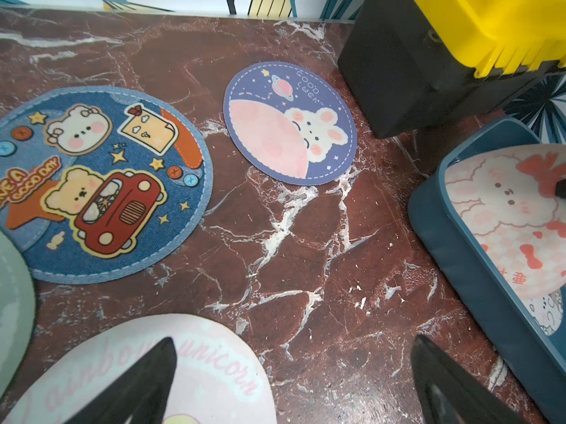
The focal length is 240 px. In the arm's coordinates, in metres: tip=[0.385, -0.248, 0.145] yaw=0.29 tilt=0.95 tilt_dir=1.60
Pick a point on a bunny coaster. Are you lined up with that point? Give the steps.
Bunny coaster: pixel (531, 228)
Spot straight below the gripper: (244, 336)
Error right in the image: about 0.297 m
Error up in the image: about 0.099 m
Image right, in the arm's axes = (cos(yaw), sin(yaw)) = (cos(0.29), sin(0.29)) = (0.958, 0.286)
Image up, in the arm's axes = (-sin(yaw), cos(yaw)) = (-0.286, 0.958)
Move = error right * image right + error up * image up = 0.297 * (0.958, 0.286) + 0.099 * (-0.286, 0.958) = (0.256, 0.180) m
Goal = tip + move = (0.385, -0.248) + (0.256, 0.180) = (0.641, -0.068) m
Length of the move = sqrt(0.256^2 + 0.180^2) = 0.313 m
Lined up (within 0.02 m)? 0.313 >= 0.02, so no
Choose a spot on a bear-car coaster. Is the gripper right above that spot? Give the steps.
Bear-car coaster: pixel (87, 174)
Spot straight below the gripper: (244, 336)
Error right in the image: about -0.147 m
Error up in the image: about 0.121 m
Image right, in the arm's axes = (cos(yaw), sin(yaw)) = (cos(0.29), sin(0.29)) = (0.958, 0.286)
Image up, in the arm's axes = (-sin(yaw), cos(yaw)) = (-0.286, 0.958)
Move = error right * image right + error up * image up = -0.147 * (0.958, 0.286) + 0.121 * (-0.286, 0.958) = (-0.175, 0.074) m
Goal = tip + move = (0.385, -0.248) + (-0.175, 0.074) = (0.210, -0.174) m
Length of the move = sqrt((-0.175)^2 + 0.074^2) = 0.190 m
Lined up (within 0.02 m)? 0.190 >= 0.02, so no
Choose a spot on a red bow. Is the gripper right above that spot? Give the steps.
Red bow: pixel (535, 165)
Spot straight below the gripper: (244, 336)
Error right in the image: about 0.308 m
Error up in the image: about 0.166 m
Image right, in the arm's axes = (cos(yaw), sin(yaw)) = (cos(0.29), sin(0.29)) = (0.958, 0.286)
Image up, in the arm's axes = (-sin(yaw), cos(yaw)) = (-0.286, 0.958)
Move = error right * image right + error up * image up = 0.308 * (0.958, 0.286) + 0.166 * (-0.286, 0.958) = (0.248, 0.247) m
Goal = tip + move = (0.385, -0.248) + (0.248, 0.247) = (0.633, -0.001) m
Length of the move = sqrt(0.248^2 + 0.247^2) = 0.350 m
Lined up (within 0.02 m)? 0.350 >= 0.02, so no
